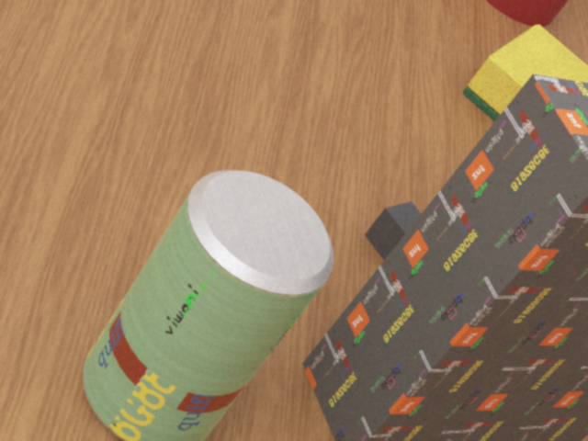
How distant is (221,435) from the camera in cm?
61.3

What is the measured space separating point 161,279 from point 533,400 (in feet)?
0.723

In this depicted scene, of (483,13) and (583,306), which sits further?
(483,13)

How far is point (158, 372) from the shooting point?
549 millimetres

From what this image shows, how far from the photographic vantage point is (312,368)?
0.661 metres

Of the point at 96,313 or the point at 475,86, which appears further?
the point at 475,86

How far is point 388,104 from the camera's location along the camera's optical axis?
0.878 metres

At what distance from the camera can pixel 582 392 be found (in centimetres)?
67.0

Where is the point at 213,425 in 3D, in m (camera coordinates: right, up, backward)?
(-0.036, -0.091, -0.589)

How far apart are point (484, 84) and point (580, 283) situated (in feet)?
1.209

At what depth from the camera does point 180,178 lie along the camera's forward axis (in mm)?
723

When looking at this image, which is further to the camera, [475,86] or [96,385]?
[475,86]

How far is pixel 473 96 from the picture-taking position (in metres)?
0.930

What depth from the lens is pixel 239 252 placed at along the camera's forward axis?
0.513 meters

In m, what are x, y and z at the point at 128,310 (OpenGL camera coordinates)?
(-0.070, -0.038, -0.557)

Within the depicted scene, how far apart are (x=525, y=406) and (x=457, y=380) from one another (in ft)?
0.223

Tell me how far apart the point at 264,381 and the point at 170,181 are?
132 mm
